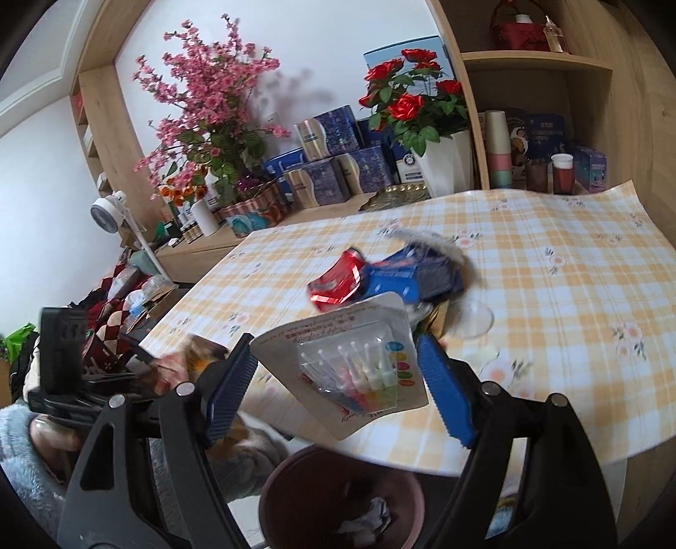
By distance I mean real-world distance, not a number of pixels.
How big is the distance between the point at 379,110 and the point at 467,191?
0.299m

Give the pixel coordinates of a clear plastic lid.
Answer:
(476,319)

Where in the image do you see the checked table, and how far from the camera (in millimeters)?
(550, 271), 297 millimeters

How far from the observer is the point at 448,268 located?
0.311 meters

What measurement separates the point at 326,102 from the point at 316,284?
859 millimetres

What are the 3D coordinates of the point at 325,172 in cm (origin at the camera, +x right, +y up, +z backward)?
(-4.6, 34.5, -87.5)

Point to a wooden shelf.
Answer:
[528, 62]

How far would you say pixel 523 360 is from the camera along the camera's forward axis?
0.718 ft

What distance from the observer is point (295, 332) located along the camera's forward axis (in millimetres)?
110

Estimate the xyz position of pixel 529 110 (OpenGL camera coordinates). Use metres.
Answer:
(0.638, 0.535, -0.568)

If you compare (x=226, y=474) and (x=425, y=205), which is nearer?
(x=226, y=474)

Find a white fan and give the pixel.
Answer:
(110, 210)

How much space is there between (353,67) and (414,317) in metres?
0.951

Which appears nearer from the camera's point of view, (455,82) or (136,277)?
(455,82)

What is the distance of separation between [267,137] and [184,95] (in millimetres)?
467

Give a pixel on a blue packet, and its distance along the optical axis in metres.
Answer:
(396, 278), 0.287 metres

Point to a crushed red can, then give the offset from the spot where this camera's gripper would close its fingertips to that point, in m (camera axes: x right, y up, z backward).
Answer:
(338,278), offset (-0.002, 0.024, -0.261)

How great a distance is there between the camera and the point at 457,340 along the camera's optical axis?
0.280 meters

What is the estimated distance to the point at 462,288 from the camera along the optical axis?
0.335 metres

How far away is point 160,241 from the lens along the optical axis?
1.635m

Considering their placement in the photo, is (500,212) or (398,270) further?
(500,212)

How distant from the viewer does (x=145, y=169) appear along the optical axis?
1.591 metres

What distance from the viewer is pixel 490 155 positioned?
51.0 centimetres
